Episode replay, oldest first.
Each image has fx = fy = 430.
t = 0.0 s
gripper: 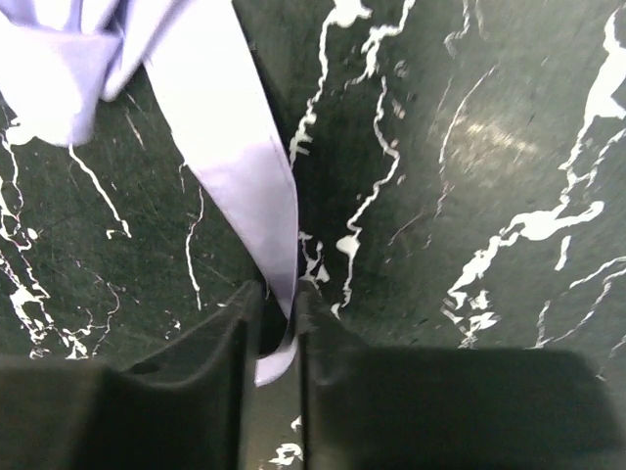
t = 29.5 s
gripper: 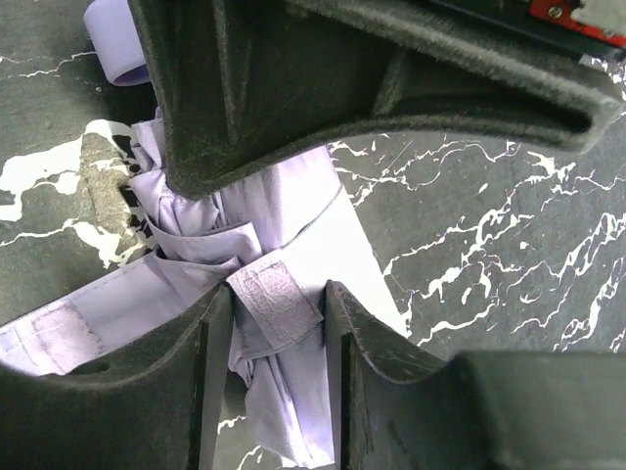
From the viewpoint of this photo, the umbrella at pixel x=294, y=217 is 5.5 inches away.
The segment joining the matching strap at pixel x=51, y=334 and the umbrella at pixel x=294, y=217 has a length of 3.8 inches.
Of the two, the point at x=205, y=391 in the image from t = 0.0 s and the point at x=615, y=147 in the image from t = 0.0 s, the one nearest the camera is the point at x=205, y=391 in the image from t = 0.0 s.
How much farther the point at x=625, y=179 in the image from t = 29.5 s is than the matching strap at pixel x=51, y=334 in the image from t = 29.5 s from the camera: 9.5 inches.
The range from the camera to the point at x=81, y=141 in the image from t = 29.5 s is 5.9 inches.
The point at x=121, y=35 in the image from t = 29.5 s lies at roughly 5.4 inches from the camera.
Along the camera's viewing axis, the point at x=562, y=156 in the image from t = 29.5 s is 12.8 inches out.
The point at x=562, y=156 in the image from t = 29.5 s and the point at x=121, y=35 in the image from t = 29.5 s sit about 12.4 inches from each other.
